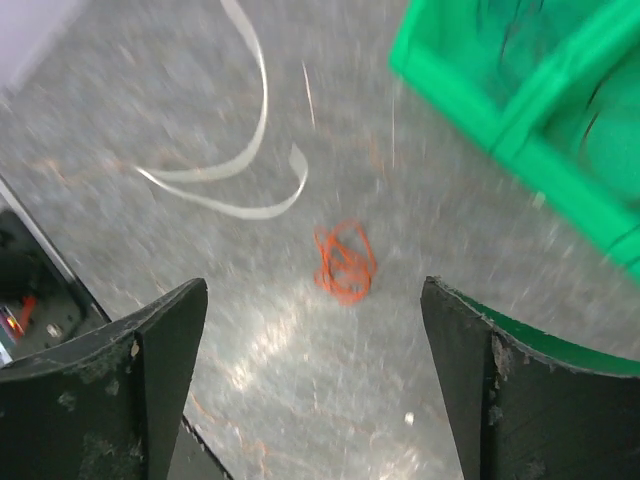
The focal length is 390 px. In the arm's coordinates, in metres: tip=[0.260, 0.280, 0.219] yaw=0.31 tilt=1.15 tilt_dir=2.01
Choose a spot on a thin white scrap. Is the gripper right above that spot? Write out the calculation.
Thin white scrap: pixel (232, 167)
Spot straight below the gripper: (379, 316)
Gap right in the image ≈ -0.142 m
Gap up in the image ≈ 0.154 m
Image right, in the arm's axes = (cos(yaw), sin(yaw)) = (cos(0.31), sin(0.31)) = (0.952, 0.305)
Image up, in the arm's axes = (-sin(yaw), cos(yaw)) = (-0.305, 0.952)
Move = gap right × image right + gap up × image up = -0.142 × (0.952, 0.305) + 0.154 × (-0.305, 0.952) = (-0.182, 0.103) m
Target = tip + move = (0.260, 0.280) + (-0.182, 0.103) = (0.078, 0.383) m
Length of the move = √((-0.182)² + 0.103²) = 0.209 m
Lined up (within 0.02 m)? 0.209 ≥ 0.02, so no
